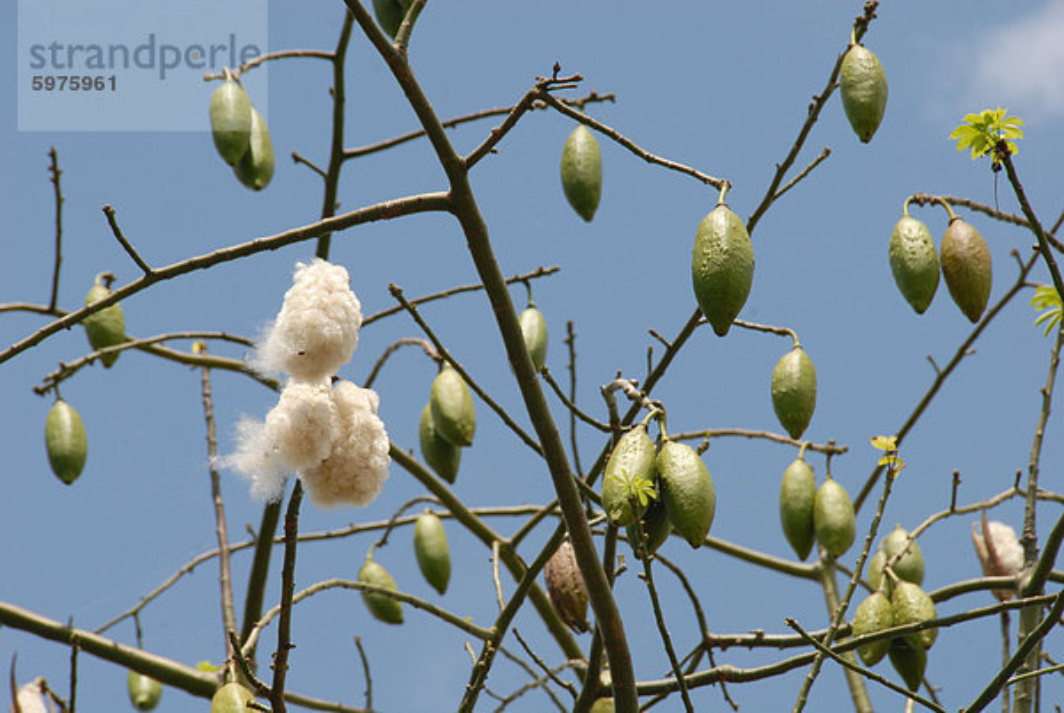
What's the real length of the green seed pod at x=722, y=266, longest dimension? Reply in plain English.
Taking its longest dimension, the green seed pod at x=722, y=266 measures about 0.5ft.
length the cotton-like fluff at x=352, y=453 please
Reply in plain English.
Judging from the image, the cotton-like fluff at x=352, y=453 is about 0.4ft long.
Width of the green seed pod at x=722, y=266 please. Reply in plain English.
The green seed pod at x=722, y=266 measures 0.2ft across.
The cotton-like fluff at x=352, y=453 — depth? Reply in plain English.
The camera is separated from the cotton-like fluff at x=352, y=453 by 6.1ft.
